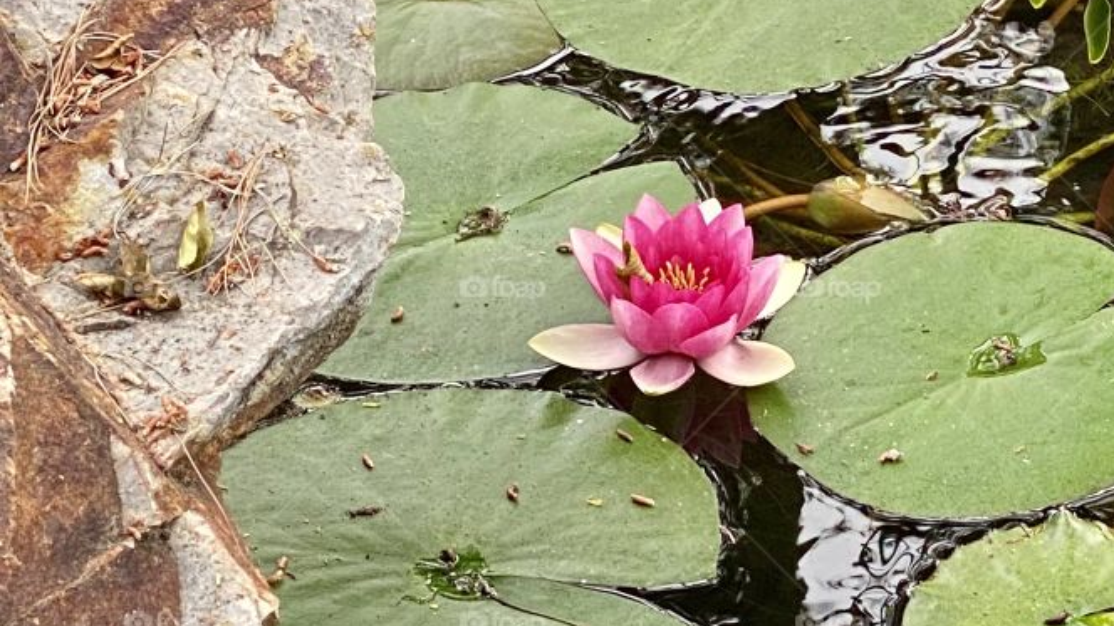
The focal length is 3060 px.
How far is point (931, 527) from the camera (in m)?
1.218
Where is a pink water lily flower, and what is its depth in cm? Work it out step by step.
Pixel: (676, 297)
Edge pixels: (534, 339), (797, 286)
Size in pixels = sqrt((797 - 534)**2 + (339 - 286)**2) = 268 px
Physical size ~ 11.0 cm
Depth = focal length * physical size / size in pixels = 3060 * 11.0 / 268 = 125.6 cm
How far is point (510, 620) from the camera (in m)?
1.174
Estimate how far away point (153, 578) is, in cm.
96.9
